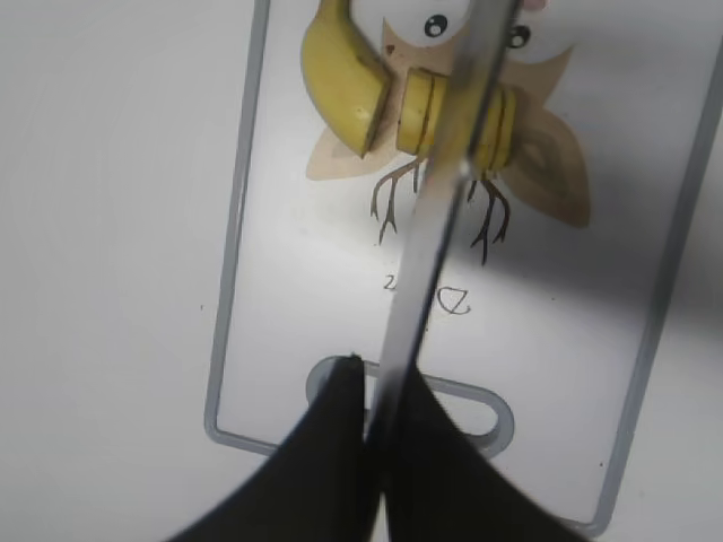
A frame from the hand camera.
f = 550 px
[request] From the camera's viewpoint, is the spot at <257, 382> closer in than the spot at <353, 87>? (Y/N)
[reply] N
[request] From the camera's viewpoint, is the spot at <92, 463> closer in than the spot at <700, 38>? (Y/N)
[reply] N
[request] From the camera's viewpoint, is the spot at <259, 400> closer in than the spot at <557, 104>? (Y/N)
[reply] N
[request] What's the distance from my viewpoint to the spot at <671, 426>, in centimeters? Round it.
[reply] ~28 cm
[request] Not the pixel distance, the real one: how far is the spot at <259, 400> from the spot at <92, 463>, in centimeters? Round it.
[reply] ~12 cm
